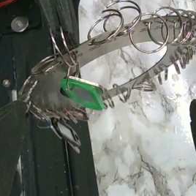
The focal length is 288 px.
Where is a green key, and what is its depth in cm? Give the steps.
Position in the image: (81, 93)
Edge pixels: (61, 85), (103, 100)
Span in the image = sqrt((103 - 61)^2 + (100 - 85)^2) = 45 px
Physical span ≈ 2.8 cm
Distance = focal length * physical span / span in the image = 288 * 2.8 / 45 = 17.9 cm
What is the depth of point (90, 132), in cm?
39.3
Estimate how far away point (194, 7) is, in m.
0.443
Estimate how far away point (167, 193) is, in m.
0.351
